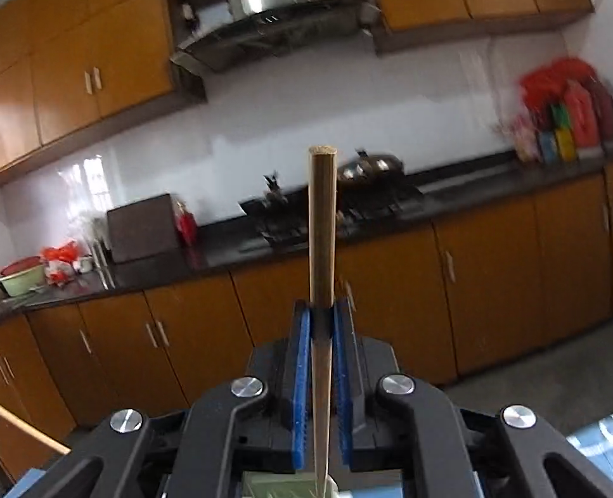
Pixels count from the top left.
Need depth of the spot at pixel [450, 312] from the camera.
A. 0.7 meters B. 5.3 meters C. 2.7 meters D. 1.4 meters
D
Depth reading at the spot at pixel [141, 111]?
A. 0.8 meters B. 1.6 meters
B
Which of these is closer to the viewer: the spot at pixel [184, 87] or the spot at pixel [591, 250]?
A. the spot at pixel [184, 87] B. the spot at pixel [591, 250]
B
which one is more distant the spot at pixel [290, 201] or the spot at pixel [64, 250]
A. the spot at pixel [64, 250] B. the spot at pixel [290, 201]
A
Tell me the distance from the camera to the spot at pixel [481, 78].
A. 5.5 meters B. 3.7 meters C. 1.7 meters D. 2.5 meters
C
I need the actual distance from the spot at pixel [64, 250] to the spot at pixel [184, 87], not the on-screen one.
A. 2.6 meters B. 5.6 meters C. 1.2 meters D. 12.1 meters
C
